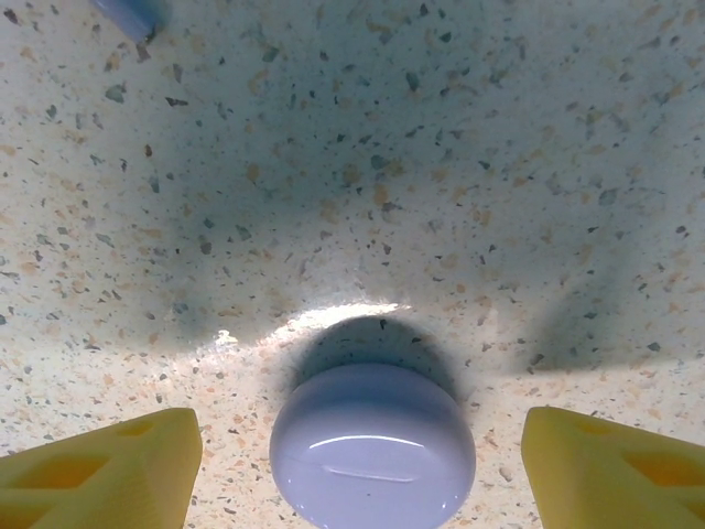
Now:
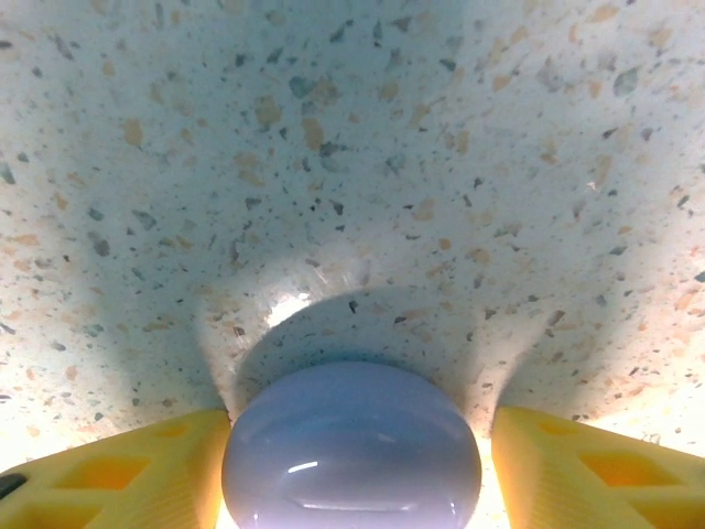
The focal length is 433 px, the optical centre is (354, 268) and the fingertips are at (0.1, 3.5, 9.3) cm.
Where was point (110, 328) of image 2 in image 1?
[193, 309]
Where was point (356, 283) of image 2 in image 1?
[388, 307]
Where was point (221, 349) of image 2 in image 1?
[274, 340]
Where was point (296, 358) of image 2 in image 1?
[330, 357]
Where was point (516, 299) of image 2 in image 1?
[508, 339]
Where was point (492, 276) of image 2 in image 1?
[493, 318]
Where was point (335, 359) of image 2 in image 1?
[361, 362]
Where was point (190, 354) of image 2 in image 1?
[248, 339]
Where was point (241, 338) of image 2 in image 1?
[292, 334]
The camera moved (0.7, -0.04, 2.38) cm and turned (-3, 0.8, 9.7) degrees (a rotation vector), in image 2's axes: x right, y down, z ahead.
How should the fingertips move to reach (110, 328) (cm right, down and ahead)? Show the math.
Same point in image 1: (193, 309)
Lens distortion: small
With the camera's turn undone = (193, 309) rotated by (3, -0.8, -9.7) degrees = (194, 313)
Parallax in x = 194 - 110 = 84 px
Pixels from centre = 194 - 354 = -160 px
Depth = (focal length × move right - pixels from centre × move ahead) / parallax = (433 × 0.7 - (-160) × 2.38) / 84 = (303.1 - (-380.8)) / 84 = 683.9 / 84 = 8.1 cm
Right of the camera = (x - centre x) × depth / focal length = (110 - 354) × 8.1 / 433 = -4.6 cm
Down from the camera = (y - centre y) × depth / focal length = (328 - 268) × 8.1 / 433 = 1.1 cm
From the fingertips = (right, down, depth) - fingertips = (-4.6, 1.1, 8.1) - (0.1, 3.5, 9.3) = (-4.7, -2.4, -1.2) cm
Would the fingertips close on that exact spot? no
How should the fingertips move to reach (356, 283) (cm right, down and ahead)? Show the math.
Same point in image 1: (388, 307)
Lens distortion: small
With the camera's turn undone = (388, 307) rotated by (3, -0.8, -9.7) degrees = (386, 279)
Parallax in x = 386 - 356 = 30 px
Pixels from centre = 386 - 354 = 32 px
Depth = (focal length × move right - pixels from centre × move ahead) / parallax = (433 × 0.7 - 32 × 2.38) / 30 = (303.1 - 76.16) / 30 = 226.94 / 30 = 7.6 cm
Right of the camera = (x - centre x) × depth / focal length = (356 - 354) × 7.6 / 433 = 0.0 cm
Down from the camera = (y - centre y) × depth / focal length = (283 - 268) × 7.6 / 433 = 0.3 cm
From the fingertips = (right, down, depth) - fingertips = (0.0, 0.3, 7.6) - (0.1, 3.5, 9.3) = (-0.1, -3.2, -1.7) cm
Would the fingertips close on that exact spot? no
